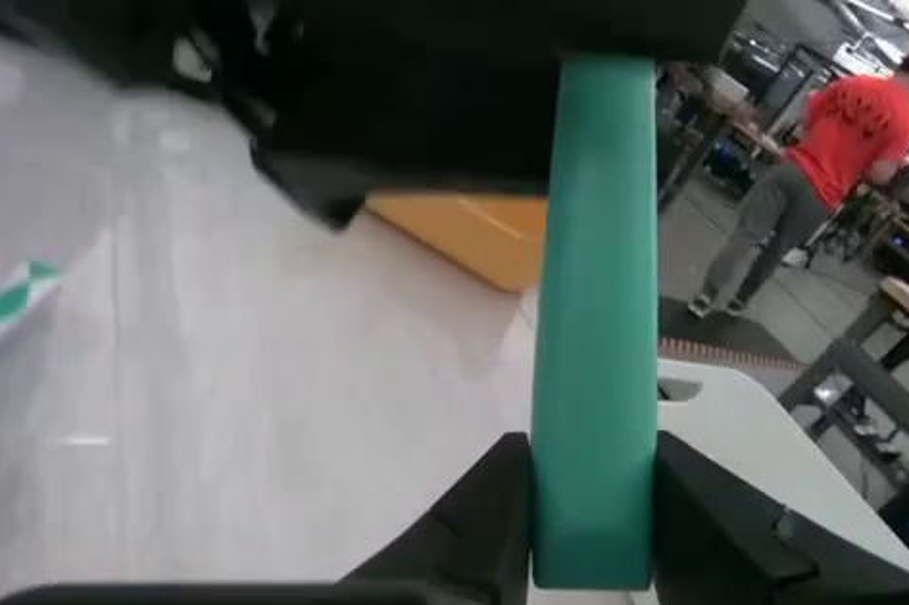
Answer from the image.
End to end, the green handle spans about 0.087 m.
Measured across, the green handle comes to 0.019 m.
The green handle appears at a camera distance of 0.089 m.
